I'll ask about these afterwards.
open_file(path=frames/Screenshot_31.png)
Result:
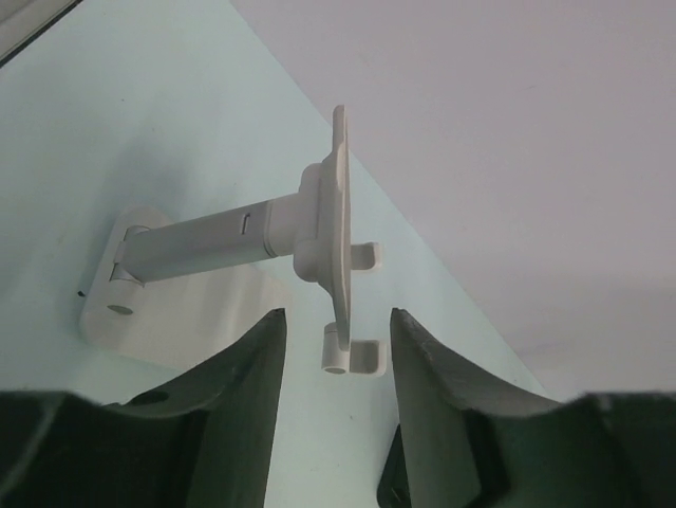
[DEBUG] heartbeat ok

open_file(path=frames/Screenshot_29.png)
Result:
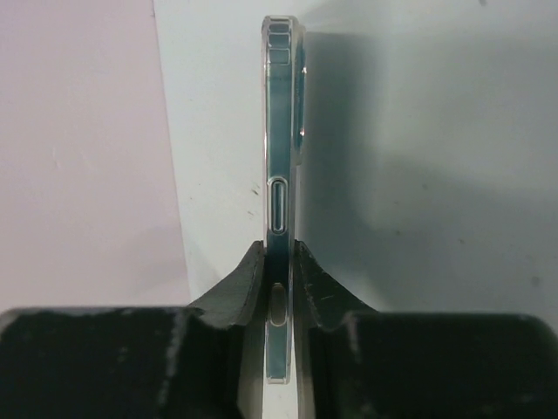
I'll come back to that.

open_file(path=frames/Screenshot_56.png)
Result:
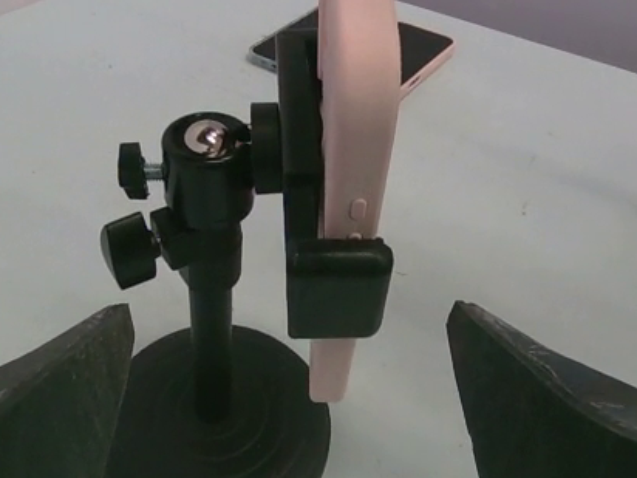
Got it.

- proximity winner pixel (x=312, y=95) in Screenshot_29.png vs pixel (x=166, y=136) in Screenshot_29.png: pixel (x=312, y=95) in Screenshot_29.png
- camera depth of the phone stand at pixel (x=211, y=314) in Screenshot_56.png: 0.23 m
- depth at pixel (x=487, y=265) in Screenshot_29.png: 0.10 m
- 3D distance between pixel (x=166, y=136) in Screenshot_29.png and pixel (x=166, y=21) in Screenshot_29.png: 0.13 m
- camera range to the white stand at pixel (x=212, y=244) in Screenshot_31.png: 0.14 m
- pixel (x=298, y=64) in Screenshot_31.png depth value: 0.33 m
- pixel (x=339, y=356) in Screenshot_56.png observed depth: 0.19 m
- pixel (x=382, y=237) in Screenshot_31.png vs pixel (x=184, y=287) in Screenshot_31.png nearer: pixel (x=184, y=287) in Screenshot_31.png
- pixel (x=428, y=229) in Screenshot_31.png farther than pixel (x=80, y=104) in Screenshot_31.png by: 0.29 m
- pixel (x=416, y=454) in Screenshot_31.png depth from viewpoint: 0.10 m
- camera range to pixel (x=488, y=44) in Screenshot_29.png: 0.09 m
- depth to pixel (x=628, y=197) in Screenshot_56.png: 0.46 m
